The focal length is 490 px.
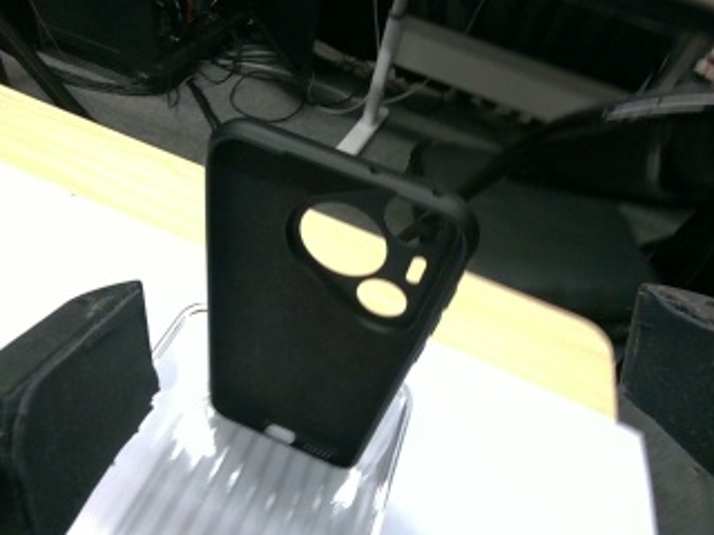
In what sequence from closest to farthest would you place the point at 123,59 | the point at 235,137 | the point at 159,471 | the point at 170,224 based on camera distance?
the point at 235,137, the point at 159,471, the point at 170,224, the point at 123,59

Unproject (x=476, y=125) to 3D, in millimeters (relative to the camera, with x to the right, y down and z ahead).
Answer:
(450, -536, 1842)

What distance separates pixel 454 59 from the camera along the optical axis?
1434 mm

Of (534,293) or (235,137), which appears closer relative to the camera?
(235,137)

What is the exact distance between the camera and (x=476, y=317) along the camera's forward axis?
0.348 metres

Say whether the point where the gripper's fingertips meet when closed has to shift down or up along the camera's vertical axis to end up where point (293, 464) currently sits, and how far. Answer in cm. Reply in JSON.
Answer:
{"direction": "down", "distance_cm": 8.7}

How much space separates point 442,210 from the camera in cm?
12.2

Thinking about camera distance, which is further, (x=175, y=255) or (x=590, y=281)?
(x=590, y=281)

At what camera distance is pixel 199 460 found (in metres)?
0.225

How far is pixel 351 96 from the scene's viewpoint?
1.779 metres

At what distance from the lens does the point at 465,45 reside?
55.27 inches

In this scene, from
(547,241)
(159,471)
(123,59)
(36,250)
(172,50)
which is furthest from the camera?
(172,50)

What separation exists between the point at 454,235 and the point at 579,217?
754mm

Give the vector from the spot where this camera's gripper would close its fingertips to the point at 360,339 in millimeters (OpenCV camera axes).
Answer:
(-4, 17, 56)

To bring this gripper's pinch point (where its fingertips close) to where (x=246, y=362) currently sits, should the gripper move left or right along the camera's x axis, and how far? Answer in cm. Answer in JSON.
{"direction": "left", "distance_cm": 5.2}

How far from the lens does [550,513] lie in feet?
0.828

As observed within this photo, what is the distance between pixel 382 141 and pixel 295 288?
5.051 ft

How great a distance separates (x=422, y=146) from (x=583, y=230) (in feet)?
1.012

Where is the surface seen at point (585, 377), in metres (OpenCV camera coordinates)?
(0.155, 0.075, 0.333)

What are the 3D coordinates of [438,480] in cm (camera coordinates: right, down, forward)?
(4.2, 11.0, 25.1)

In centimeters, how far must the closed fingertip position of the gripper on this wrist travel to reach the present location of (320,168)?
4.0

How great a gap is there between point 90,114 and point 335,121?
0.768 meters

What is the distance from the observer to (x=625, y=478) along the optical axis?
10.89 inches

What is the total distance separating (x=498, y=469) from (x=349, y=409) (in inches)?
4.50

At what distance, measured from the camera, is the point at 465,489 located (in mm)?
251

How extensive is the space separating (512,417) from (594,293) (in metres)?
0.482
